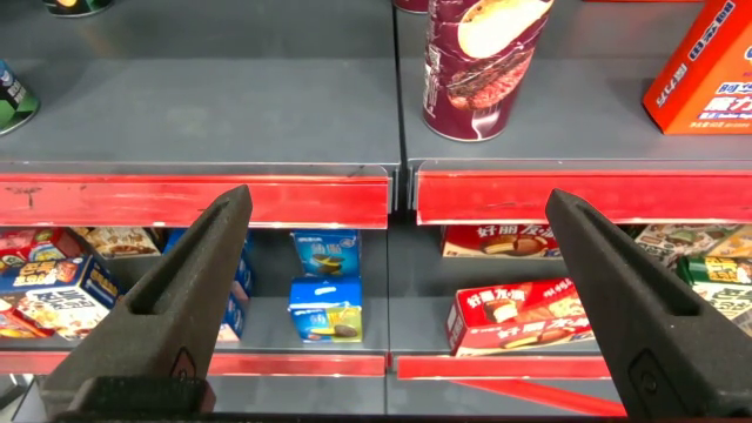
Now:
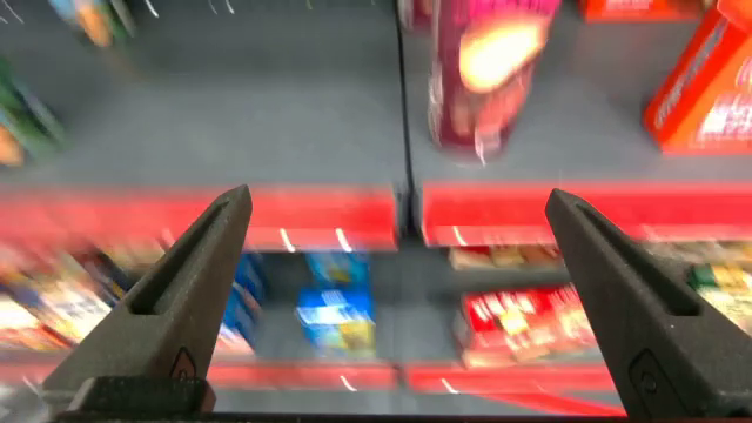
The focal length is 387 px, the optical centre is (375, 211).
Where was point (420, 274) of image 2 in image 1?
[410, 262]
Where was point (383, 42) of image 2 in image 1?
[377, 20]
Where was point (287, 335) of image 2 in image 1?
[275, 323]
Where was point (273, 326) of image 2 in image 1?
[259, 313]
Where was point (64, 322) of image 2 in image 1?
[39, 309]
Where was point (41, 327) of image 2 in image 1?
[13, 312]
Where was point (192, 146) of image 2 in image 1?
[174, 122]
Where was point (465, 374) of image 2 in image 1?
[456, 362]
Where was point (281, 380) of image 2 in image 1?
[268, 368]
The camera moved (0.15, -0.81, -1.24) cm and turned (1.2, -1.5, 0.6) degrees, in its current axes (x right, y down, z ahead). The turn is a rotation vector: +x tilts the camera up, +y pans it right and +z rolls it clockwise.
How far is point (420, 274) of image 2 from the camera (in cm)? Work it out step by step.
Same point in image 1: (410, 262)
Lens distortion: small
Corrected for the turn = (410, 262) rotated by (-1.2, 1.5, -0.6) degrees = (421, 270)
Parallax in y = 270 - 274 = -4 px, too small to triangulate
Depth by eye ≈ 61.2 cm
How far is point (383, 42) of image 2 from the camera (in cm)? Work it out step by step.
Same point in image 1: (377, 20)
Lens distortion: small
Corrected for the turn = (377, 20) rotated by (-1.2, 1.5, -0.6) degrees = (385, 30)
Parallax in y = 30 - 42 = -12 px
Pixels from centre = 30 - 211 = -181 px
Depth = (focal length × move down - pixels from centre × move ahead) / parallax = (387 × (-0.81) - (-181) × (-1.24)) / (-12) = (-313.47 - 224.44) / (-12) = -537.91 / (-12) = 44.8 cm
